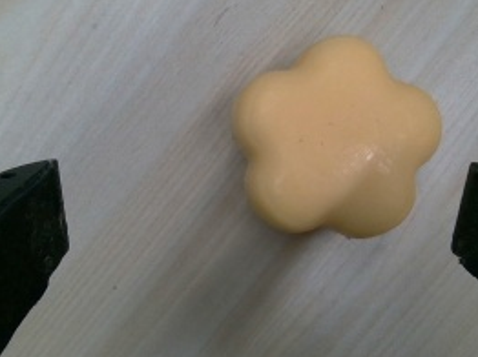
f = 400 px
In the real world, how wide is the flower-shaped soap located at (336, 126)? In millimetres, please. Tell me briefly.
The real width of the flower-shaped soap located at (336, 126) is roughly 61 mm.
